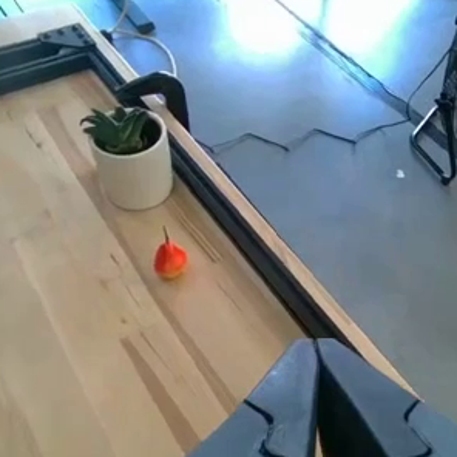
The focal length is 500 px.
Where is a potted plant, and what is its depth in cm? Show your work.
Location: (128, 133)
Edge pixels: (117, 108), (149, 207)
Apparent size = √((149 − 117)² + (207 − 108)²) = 104 px
Real size ≈ 10.1 cm
Depth = focal length × real size ÷ apparent size = 500 × 10.1 ÷ 104 = 48.6 cm
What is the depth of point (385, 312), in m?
1.499
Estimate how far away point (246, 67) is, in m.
2.239
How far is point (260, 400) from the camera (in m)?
0.074
